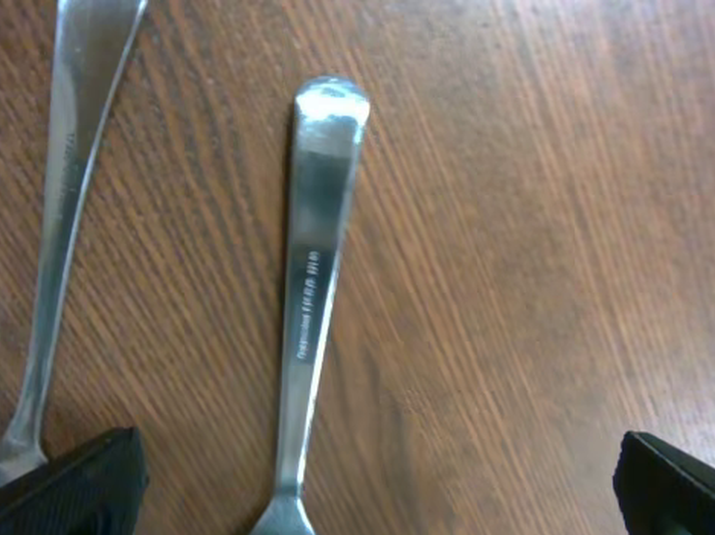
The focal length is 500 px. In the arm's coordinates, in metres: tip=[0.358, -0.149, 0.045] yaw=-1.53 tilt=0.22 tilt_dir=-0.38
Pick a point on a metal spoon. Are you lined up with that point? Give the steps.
Metal spoon: at (96, 22)
Spot straight below the gripper: (358, 347)
Gap right in the image ≈ -0.066 m
Gap up in the image ≈ 0.089 m
Image right, in the arm's axes = (cos(yaw), sin(yaw)) = (cos(-1.53), sin(-1.53)) = (0.041, -0.999)
Image up, in the arm's axes = (-sin(yaw), cos(yaw)) = (0.999, 0.041)
Move = gap right × image right + gap up × image up = -0.066 × (0.041, -0.999) + 0.089 × (0.999, 0.041) = (0.086, 0.070) m
Target = tip + move = (0.358, -0.149) + (0.086, 0.070) = (0.444, -0.079) m
Distance to move = √(0.086² + 0.070²) = 0.111 m
Lined up (within 0.02 m)? 0.111 ≥ 0.02, so no
